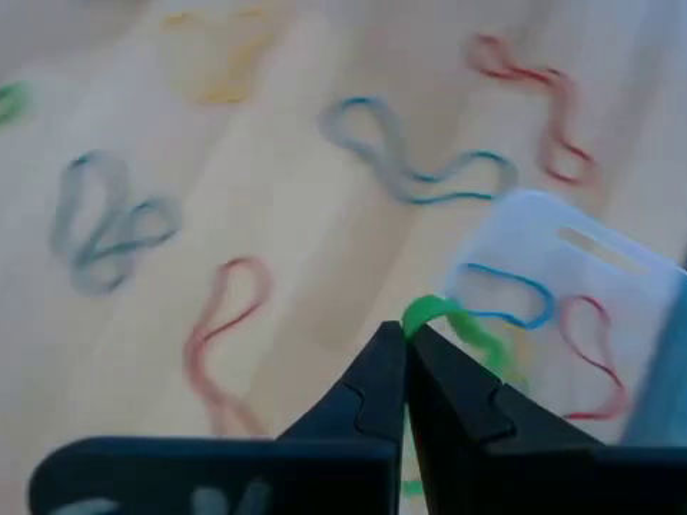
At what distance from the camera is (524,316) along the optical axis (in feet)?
1.00

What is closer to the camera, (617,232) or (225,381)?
(225,381)

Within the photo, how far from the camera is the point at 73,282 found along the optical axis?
0.933ft

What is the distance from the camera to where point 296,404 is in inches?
11.15

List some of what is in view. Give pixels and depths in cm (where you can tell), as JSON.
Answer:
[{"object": "green rubber band", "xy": [458, 328]}, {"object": "bin", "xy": [571, 329], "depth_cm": 30.6}]

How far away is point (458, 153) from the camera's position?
0.32m

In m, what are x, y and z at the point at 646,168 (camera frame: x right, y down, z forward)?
(0.222, -0.066, 0.337)

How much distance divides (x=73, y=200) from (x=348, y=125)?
18.5 cm

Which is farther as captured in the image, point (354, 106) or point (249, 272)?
point (354, 106)

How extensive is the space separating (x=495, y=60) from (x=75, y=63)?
29.4cm

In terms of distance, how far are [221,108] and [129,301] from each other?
140 mm

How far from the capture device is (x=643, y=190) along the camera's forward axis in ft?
1.09

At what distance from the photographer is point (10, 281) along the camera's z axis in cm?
28.1

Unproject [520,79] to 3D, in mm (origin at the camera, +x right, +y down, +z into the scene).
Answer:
(130, -131, 340)

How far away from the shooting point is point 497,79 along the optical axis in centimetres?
33.8

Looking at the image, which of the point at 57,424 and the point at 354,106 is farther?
the point at 354,106

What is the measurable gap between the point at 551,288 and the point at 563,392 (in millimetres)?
69

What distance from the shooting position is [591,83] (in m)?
0.34
